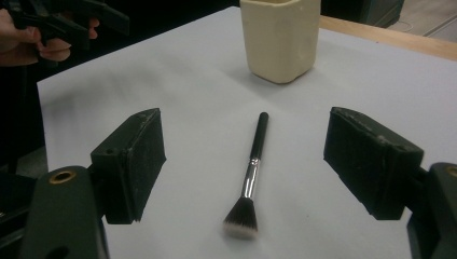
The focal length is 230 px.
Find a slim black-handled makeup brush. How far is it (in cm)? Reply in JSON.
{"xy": [240, 221], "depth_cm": 17.8}
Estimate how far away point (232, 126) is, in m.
0.28
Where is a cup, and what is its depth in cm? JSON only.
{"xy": [279, 21], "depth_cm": 26.8}
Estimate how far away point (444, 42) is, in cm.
37.1
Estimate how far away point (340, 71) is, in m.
0.33
